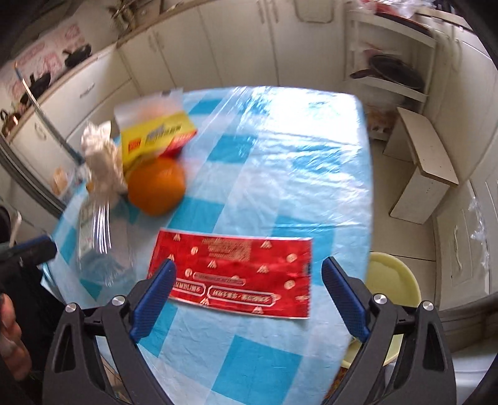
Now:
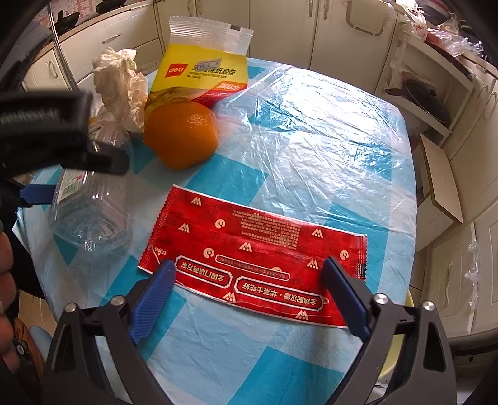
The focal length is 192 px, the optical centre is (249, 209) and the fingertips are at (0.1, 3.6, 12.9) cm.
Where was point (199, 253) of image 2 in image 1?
[182, 273]
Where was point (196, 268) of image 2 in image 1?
[181, 284]
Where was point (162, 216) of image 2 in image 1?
[155, 252]
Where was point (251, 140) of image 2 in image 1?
[210, 177]
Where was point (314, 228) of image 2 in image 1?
[263, 241]
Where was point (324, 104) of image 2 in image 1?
[271, 121]
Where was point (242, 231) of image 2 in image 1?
[209, 253]
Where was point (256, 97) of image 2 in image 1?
[213, 134]
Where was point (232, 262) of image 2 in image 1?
[204, 276]
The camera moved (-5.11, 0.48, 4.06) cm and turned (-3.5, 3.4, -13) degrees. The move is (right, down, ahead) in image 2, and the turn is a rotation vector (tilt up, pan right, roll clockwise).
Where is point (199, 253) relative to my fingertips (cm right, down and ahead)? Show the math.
In image 1: (182, 273)
Lens distortion: too large to triangulate
Depth: about 12.4 cm
Right of the camera: about -3.4 cm
Down from the camera: about 2.9 cm
Offset = (right, down, depth) - fingertips = (-3.4, 2.9, 12.4) - (0.1, 3.6, 12.9) = (-3.5, -0.7, -0.5) cm
Between the fingers? maybe
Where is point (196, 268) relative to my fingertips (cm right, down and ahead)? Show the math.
In image 1: (181, 284)
Lens distortion: too large to triangulate
Depth: about 11.8 cm
Right of the camera: about -3.5 cm
Down from the camera: about 3.8 cm
Offset = (right, down, depth) - fingertips = (-3.5, 3.8, 11.8) - (0.1, 3.6, 12.9) = (-3.6, 0.2, -1.1) cm
Between the fingers? maybe
